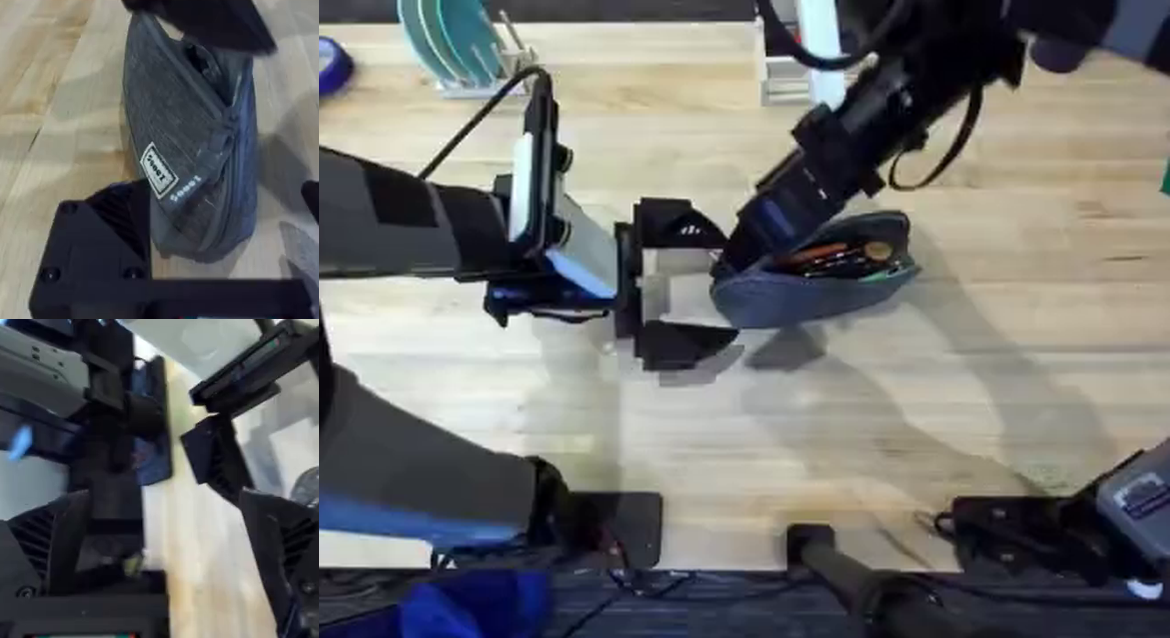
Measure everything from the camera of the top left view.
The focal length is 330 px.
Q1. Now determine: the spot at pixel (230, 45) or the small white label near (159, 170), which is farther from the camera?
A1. I think the small white label near (159, 170).

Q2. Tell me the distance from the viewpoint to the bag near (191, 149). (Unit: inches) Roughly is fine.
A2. Approximately 8 in.

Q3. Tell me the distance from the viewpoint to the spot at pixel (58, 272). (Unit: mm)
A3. Close to 124 mm.

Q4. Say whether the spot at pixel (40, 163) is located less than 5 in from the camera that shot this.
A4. No

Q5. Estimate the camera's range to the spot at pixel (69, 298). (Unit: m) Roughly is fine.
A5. It's about 0.11 m away.

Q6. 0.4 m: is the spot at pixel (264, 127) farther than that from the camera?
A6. No

